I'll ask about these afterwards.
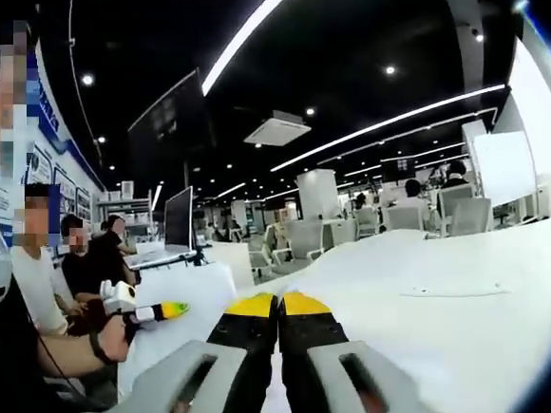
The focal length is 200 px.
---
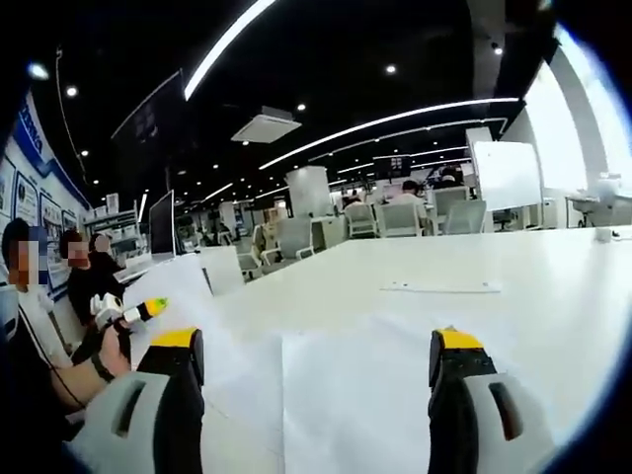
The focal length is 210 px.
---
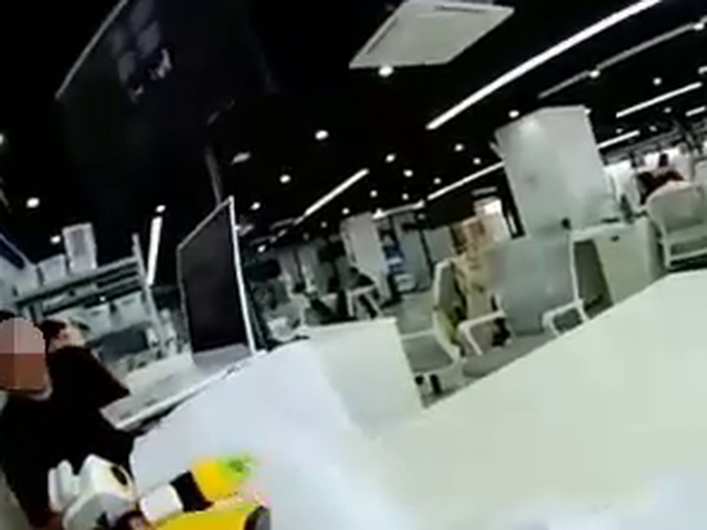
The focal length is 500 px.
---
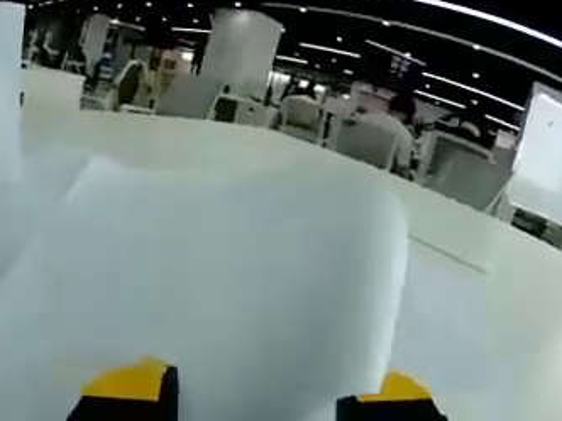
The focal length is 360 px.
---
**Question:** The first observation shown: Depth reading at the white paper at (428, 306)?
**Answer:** 0.28 m from the camera.

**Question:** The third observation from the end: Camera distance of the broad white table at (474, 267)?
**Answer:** Somewhere near 0.44 m.

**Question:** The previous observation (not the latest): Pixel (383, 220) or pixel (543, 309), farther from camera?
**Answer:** Pixel (383, 220), it's more distant.

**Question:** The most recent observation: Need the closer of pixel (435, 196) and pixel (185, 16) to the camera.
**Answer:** That's pixel (435, 196).

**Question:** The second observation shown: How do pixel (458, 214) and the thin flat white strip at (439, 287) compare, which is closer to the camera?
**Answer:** Should be the thin flat white strip at (439, 287).

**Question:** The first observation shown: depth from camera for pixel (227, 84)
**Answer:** The depth is 2.43 m.

